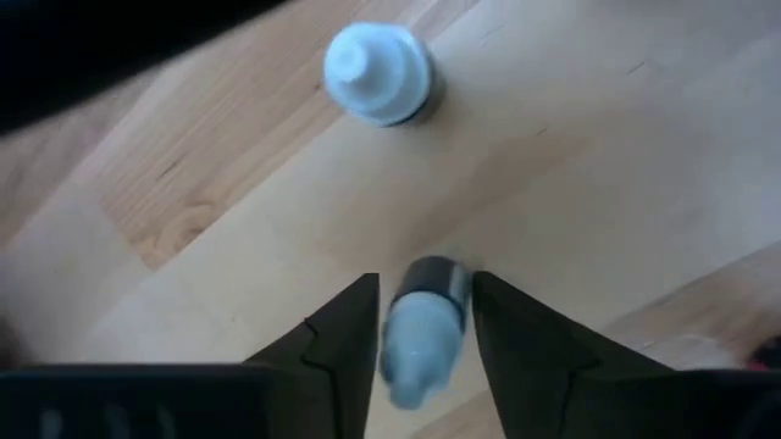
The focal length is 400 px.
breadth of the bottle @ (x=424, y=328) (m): 0.017
